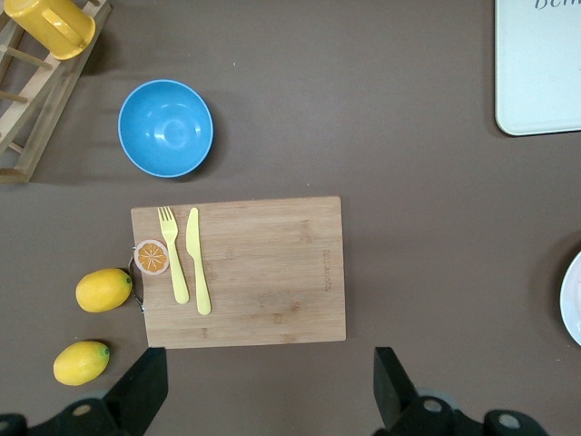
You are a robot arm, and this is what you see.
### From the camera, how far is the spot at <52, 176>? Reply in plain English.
Roughly 22.1 inches.

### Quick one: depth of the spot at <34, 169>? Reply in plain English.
Its depth is about 22.0 inches.

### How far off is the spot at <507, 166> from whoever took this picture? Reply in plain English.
Roughly 21.6 inches from the viewpoint.

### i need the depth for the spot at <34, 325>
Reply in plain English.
Close to 23.4 inches.

